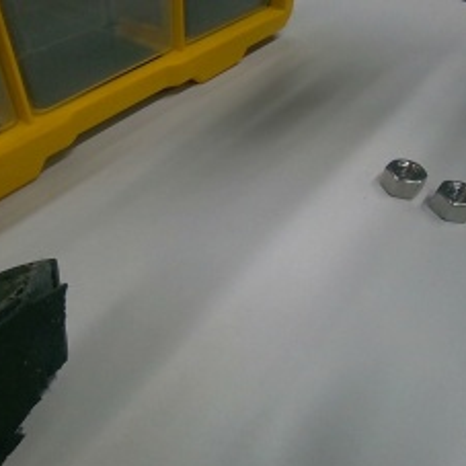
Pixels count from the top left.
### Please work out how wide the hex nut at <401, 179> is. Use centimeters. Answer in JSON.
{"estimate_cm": 2.4}

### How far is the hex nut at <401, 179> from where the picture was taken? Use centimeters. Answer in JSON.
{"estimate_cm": 24.7}

